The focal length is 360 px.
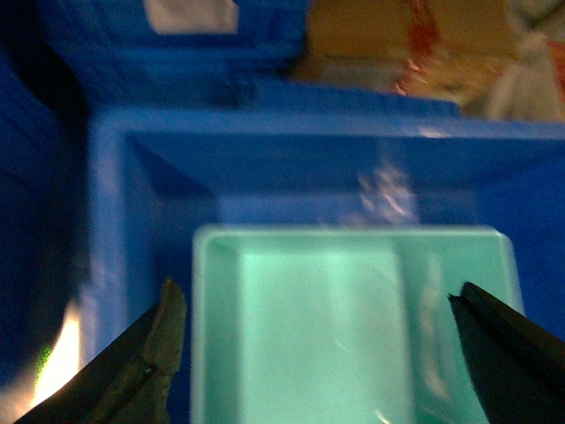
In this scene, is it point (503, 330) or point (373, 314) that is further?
point (373, 314)

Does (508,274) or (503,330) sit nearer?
(503,330)

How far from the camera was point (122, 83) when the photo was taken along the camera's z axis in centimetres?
45.5

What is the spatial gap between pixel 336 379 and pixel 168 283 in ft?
1.147

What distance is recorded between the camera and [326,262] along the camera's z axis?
16.30 inches

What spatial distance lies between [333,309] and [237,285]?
0.372 feet

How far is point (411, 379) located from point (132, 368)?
0.398 meters

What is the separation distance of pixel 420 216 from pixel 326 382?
238mm

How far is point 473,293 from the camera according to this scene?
0.306 feet

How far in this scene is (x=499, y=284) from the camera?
354 millimetres

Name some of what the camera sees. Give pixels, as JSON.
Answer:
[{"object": "blue box", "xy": [300, 163]}]

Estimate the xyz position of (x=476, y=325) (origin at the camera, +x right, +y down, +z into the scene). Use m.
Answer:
(0.047, 0.027, 0.091)

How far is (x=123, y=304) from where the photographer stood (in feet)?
0.695

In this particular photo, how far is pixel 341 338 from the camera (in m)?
0.403

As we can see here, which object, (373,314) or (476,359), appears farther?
(373,314)

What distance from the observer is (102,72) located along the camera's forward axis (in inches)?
17.69

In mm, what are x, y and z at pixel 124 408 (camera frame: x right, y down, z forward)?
(-31, 36, 68)

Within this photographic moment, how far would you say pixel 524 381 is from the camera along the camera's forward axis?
7.4 cm
